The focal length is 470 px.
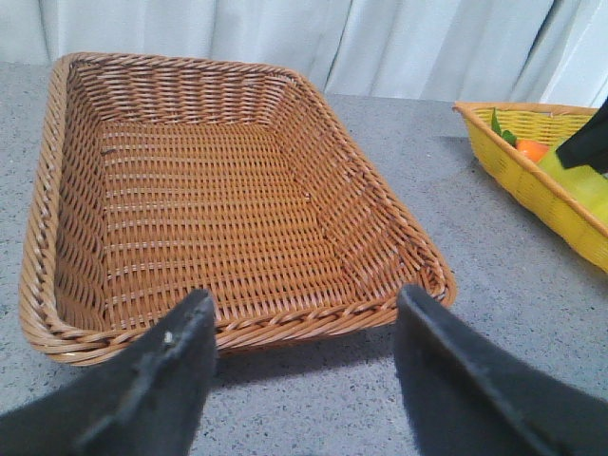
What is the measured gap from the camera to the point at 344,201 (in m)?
0.38

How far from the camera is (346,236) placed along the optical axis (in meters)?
0.37

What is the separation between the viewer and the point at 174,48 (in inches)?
21.73

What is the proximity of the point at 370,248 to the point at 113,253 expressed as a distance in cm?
18.0

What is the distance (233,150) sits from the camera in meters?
0.45

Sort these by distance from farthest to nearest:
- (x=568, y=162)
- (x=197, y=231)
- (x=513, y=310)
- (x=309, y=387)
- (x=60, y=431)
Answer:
(x=568, y=162), (x=513, y=310), (x=197, y=231), (x=309, y=387), (x=60, y=431)

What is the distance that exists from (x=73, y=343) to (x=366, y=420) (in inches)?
6.64

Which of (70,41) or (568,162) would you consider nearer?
(568,162)

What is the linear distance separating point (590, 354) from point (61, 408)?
1.327ft

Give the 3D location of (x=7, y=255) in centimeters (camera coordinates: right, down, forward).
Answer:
(-19.3, 3.0, 30.7)

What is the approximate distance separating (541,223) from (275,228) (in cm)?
30.2

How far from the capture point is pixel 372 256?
339mm

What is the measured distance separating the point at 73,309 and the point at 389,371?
0.19m

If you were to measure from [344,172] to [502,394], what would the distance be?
333 mm

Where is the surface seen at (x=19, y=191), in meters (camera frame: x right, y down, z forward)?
(-0.215, -0.013, 0.356)

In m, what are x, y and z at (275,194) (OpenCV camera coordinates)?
(-0.026, -0.013, 0.412)

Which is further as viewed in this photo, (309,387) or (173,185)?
(173,185)

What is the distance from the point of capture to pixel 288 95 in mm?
493

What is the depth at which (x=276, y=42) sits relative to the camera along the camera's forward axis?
0.57 metres

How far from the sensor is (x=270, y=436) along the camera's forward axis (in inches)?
10.11

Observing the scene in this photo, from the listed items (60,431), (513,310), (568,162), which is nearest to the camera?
(60,431)

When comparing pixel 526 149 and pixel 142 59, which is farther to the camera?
pixel 526 149

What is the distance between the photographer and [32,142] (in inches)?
16.04
